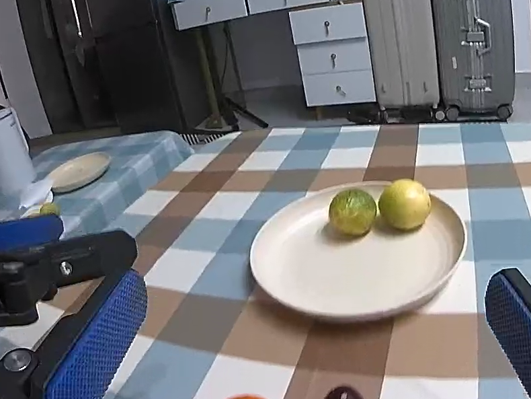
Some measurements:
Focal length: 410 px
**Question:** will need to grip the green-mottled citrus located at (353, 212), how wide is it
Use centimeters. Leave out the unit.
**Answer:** 4.8

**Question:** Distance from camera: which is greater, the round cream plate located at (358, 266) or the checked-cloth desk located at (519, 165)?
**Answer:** checked-cloth desk

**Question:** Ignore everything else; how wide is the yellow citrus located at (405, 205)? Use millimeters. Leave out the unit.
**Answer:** 51

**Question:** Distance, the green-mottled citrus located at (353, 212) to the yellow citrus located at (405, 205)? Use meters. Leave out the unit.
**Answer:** 0.050

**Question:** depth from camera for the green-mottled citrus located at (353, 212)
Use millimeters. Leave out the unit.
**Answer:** 388

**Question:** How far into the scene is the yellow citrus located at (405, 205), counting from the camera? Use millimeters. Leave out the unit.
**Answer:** 383

